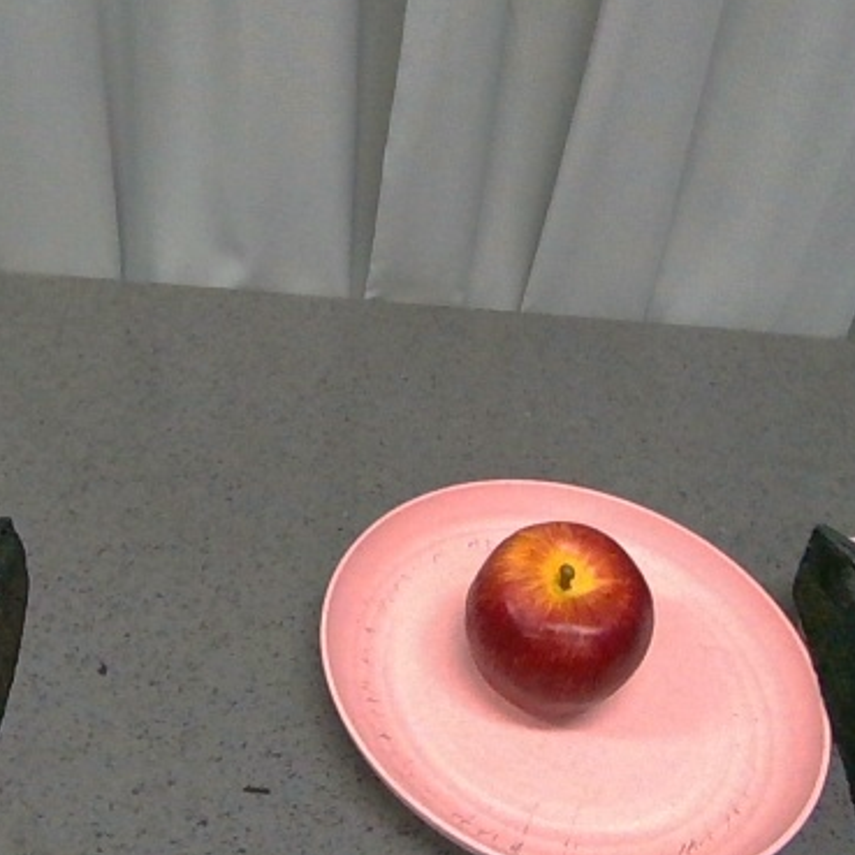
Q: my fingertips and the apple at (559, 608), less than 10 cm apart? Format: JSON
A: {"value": false}
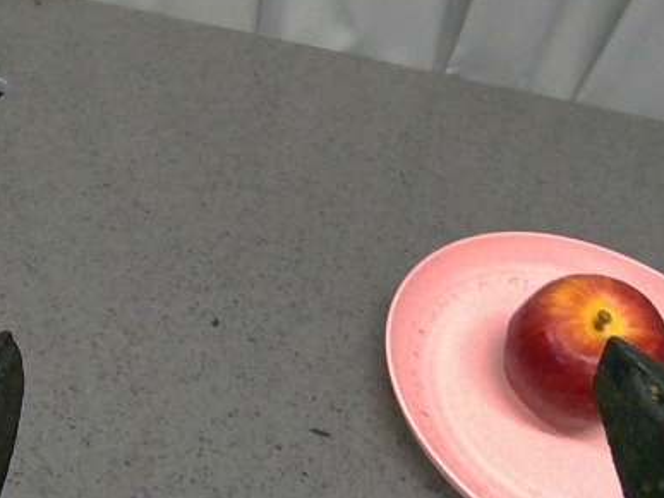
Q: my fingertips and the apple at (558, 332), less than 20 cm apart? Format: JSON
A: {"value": false}
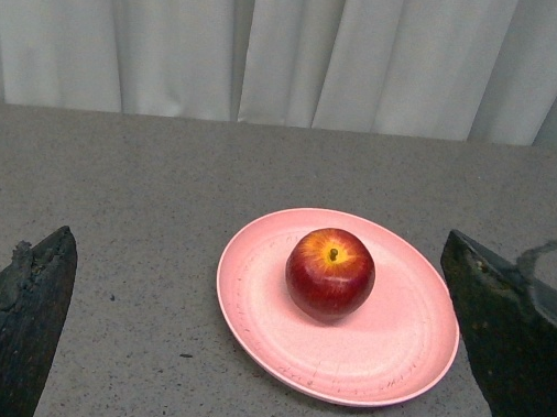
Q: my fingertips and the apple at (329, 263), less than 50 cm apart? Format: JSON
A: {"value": true}
